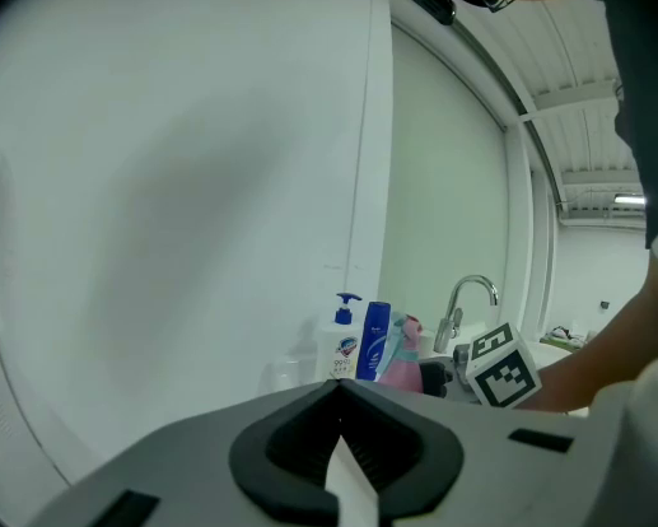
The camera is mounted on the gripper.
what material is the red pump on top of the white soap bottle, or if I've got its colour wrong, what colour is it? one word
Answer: Blue
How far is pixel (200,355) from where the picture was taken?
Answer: The range from the camera to pixel (200,355) is 11.6 in.
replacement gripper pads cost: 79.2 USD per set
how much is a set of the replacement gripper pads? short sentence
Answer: A set costs 79.2 USD.
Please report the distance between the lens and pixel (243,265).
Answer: The depth of pixel (243,265) is 13.0 in.
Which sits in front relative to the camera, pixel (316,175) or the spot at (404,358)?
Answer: Between pixel (316,175) and the spot at (404,358), the one more in the foreground is the spot at (404,358).
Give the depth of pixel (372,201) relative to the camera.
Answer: The distance between the lens and pixel (372,201) is 17.4 in.
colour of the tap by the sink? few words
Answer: shiny silver chrome
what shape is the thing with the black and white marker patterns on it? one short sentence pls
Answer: It's a cube.
